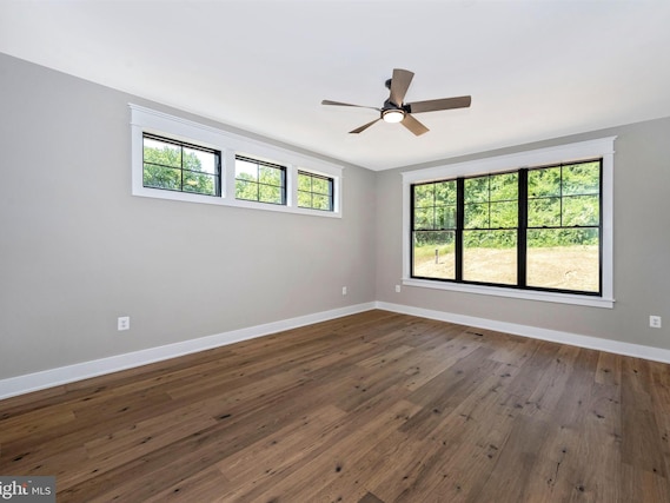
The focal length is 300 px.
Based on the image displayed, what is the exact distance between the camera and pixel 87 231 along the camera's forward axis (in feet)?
9.24

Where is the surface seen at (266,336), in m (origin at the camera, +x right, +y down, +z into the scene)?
(-0.89, 1.13, 4.02)

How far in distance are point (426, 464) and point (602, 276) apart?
3329 millimetres

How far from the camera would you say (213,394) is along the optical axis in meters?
2.52

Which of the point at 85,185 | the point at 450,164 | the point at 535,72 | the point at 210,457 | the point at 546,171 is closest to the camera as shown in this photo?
the point at 210,457

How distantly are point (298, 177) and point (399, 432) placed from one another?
3.57 m

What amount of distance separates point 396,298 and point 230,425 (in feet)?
12.6

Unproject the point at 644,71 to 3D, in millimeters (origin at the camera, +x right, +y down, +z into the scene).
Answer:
(2510, -1457, 2274)

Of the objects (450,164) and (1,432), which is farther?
(450,164)

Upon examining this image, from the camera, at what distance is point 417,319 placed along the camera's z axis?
15.9ft

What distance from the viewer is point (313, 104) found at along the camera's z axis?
119 inches

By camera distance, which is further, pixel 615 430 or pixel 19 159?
pixel 19 159

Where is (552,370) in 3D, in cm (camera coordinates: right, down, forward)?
(218, 118, 285)

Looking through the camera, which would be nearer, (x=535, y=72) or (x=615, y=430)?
(x=615, y=430)

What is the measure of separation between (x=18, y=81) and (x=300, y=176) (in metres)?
2.87

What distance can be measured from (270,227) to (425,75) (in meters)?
2.61

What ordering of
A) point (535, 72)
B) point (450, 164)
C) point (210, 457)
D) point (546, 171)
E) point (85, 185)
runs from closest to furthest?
point (210, 457), point (535, 72), point (85, 185), point (546, 171), point (450, 164)

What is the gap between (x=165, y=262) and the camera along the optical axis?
3.26 m

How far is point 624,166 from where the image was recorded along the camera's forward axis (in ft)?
10.7

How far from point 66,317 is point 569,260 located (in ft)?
17.9

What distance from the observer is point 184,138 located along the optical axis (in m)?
3.36

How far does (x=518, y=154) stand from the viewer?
399 centimetres

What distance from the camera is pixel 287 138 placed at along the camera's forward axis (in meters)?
4.07
